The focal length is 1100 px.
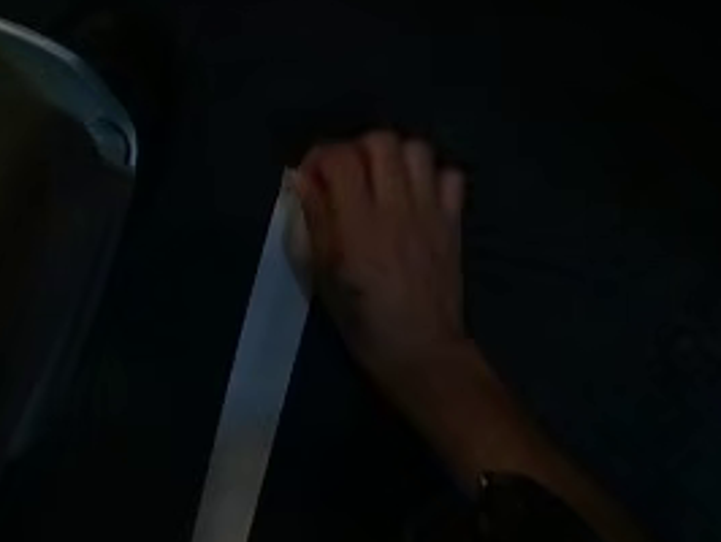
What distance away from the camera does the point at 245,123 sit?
1.852ft

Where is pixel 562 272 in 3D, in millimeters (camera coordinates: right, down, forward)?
(106, 1, 580)

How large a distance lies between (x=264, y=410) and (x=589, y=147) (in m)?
0.218

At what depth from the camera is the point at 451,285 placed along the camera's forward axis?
1.727 feet

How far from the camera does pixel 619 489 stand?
0.590 m

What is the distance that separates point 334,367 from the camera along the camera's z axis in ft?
1.893

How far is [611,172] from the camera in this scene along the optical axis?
577mm

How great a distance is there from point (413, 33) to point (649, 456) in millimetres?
257

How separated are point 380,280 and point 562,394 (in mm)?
136

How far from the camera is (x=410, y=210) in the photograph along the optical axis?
1.703 feet

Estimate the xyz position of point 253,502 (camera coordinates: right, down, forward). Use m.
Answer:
(-0.057, 0.124, 0.582)

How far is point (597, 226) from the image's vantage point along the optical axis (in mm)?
579

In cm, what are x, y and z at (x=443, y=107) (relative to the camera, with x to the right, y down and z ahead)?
(4.2, -8.3, 56.8)

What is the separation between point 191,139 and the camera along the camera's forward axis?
0.565 m

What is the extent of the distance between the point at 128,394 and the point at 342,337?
4.55 inches

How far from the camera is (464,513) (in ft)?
0.308

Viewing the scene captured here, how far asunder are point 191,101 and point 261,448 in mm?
183
